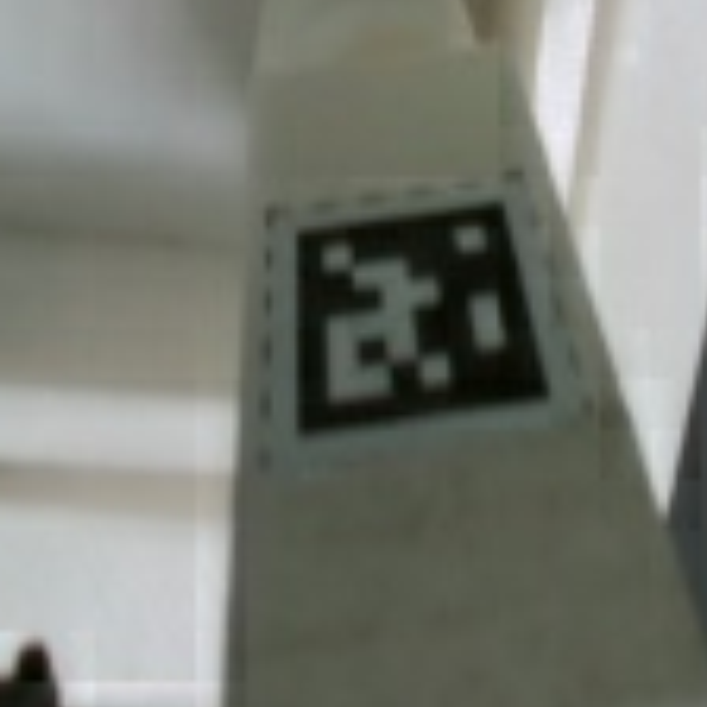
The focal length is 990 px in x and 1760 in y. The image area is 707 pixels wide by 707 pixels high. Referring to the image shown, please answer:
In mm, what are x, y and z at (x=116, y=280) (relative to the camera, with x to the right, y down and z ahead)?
(-35, -6, 149)

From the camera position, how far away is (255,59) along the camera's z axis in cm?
14.4

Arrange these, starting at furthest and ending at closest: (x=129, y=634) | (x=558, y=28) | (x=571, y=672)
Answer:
1. (x=129, y=634)
2. (x=558, y=28)
3. (x=571, y=672)

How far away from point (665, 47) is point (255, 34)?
59mm

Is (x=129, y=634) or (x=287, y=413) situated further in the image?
(x=129, y=634)

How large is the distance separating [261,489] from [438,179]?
3.1cm

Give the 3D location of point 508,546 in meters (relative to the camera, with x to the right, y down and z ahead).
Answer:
(0.011, 0.007, 0.069)

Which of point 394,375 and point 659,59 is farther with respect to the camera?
point 659,59

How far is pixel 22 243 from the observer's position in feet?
0.50

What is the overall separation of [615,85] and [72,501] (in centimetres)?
7.9

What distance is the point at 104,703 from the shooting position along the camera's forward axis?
0.15 m

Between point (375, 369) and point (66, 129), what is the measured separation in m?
0.09

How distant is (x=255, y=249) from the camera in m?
0.09

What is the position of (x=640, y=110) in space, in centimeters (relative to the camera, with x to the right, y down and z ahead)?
(3.8, -1.8, 12.8)

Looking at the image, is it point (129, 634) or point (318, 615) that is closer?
point (318, 615)

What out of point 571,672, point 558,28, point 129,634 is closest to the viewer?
point 571,672

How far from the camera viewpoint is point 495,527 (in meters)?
0.07

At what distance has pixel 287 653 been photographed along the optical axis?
0.215 feet

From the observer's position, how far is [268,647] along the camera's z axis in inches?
2.58

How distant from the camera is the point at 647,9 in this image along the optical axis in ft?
0.41

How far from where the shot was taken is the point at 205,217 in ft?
0.51

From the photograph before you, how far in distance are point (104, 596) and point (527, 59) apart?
7.2 cm

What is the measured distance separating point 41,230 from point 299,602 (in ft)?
0.32
